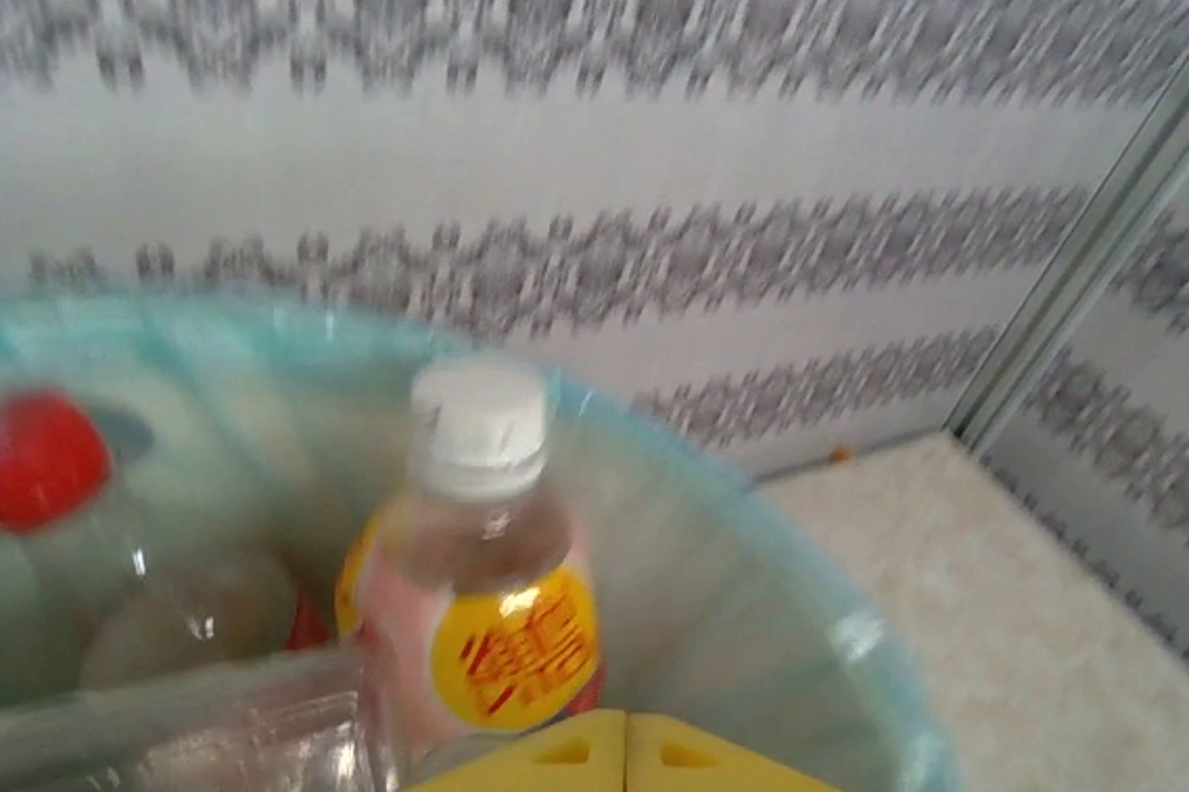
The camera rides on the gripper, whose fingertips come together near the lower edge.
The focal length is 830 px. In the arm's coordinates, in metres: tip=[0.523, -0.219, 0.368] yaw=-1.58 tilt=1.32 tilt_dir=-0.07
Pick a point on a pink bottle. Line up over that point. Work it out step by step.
Pink bottle: at (477, 598)
Spot straight below the gripper: below the picture
Gap right in the picture ≈ -0.019 m
Gap up in the picture ≈ 0.067 m
Picture right, in the arm's axes = (cos(yaw), sin(yaw)) = (cos(-1.58), sin(-1.58)) = (-0.009, -1.000)
Picture up, in the arm's axes = (-sin(yaw), cos(yaw)) = (1.000, -0.009)
Move = gap right * picture right + gap up * picture up = -0.019 * (-0.009, -1.000) + 0.067 * (1.000, -0.009) = (0.067, 0.018) m
New position = tip + move = (0.523, -0.219) + (0.067, 0.018) = (0.590, -0.201) m
Distance to move = sqrt(0.067^2 + 0.018^2) = 0.069 m
Already lined up (within 0.02 m)? 0.069 >= 0.02, so no
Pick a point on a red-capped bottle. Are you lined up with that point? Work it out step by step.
Red-capped bottle: at (28, 460)
Spot straight below the gripper: below the picture
Gap right in the picture ≈ -0.118 m
Gap up in the picture ≈ 0.083 m
Picture right, in the arm's axes = (cos(yaw), sin(yaw)) = (cos(-1.58), sin(-1.58)) = (-0.009, -1.000)
Picture up, in the arm's axes = (-sin(yaw), cos(yaw)) = (1.000, -0.009)
Move = gap right * picture right + gap up * picture up = -0.118 * (-0.009, -1.000) + 0.083 * (1.000, -0.009) = (0.084, 0.117) m
New position = tip + move = (0.523, -0.219) + (0.084, 0.117) = (0.607, -0.102) m
Distance to move = sqrt(0.084^2 + 0.117^2) = 0.144 m
Lined up (within 0.02 m)? 0.144 >= 0.02, so no
